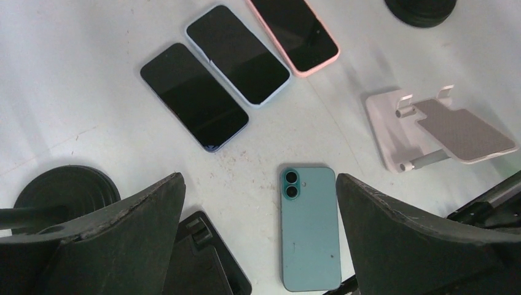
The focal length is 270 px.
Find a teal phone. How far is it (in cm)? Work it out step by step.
Pixel: (310, 227)
Opposite edges: (281, 230), (338, 227)
Size in pixels = sqrt((338 - 281)**2 + (230 - 227)**2) = 57 px
Actual size ~ 7.2 cm
Distance from the camera = focal length * actual size / size in pixels = 270 * 7.2 / 57 = 34.1 cm
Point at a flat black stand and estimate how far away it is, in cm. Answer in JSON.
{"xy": [203, 258], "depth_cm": 23.5}
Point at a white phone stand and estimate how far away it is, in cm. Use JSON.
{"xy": [439, 126], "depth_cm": 26.7}
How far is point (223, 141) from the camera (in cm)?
33.2
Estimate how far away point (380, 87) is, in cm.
37.3
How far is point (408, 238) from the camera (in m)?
0.08
